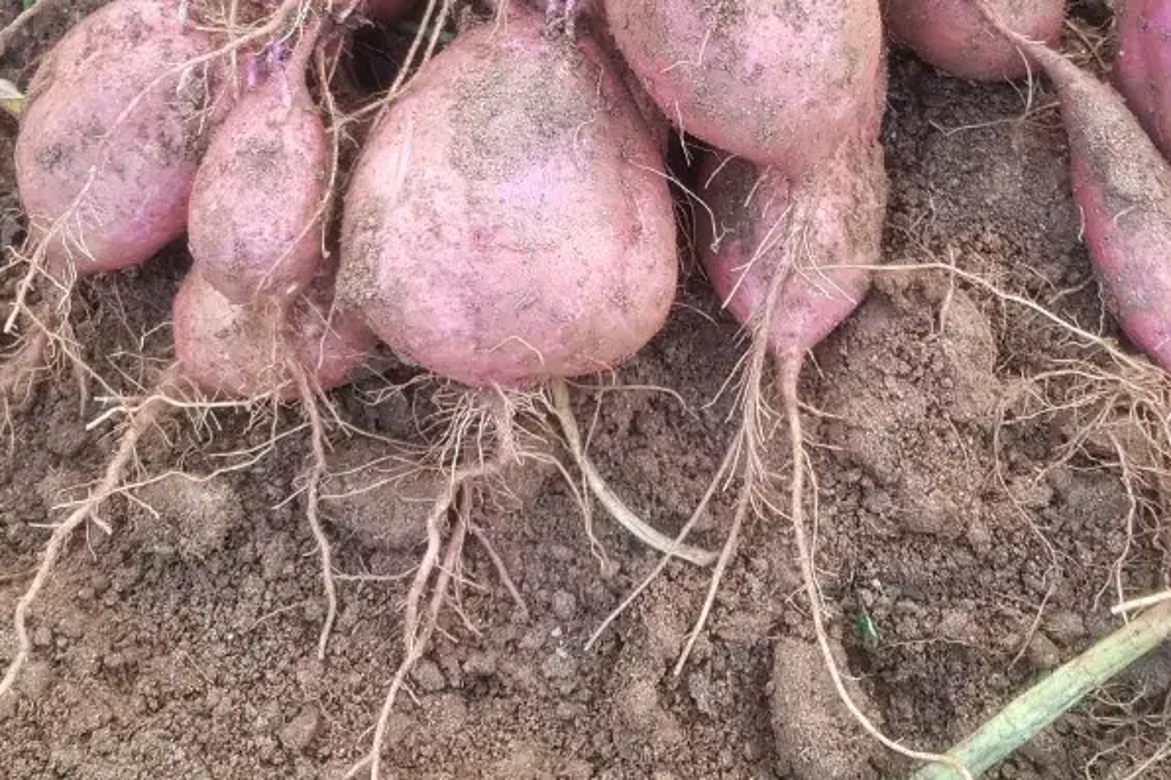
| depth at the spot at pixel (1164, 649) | 61 cm. |
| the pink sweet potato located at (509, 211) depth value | 58 cm. |
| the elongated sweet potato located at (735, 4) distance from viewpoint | 57 cm. |
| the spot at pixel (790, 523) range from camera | 62 cm. |
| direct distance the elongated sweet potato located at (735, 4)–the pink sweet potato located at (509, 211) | 10 cm. |
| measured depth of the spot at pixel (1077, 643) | 60 cm. |
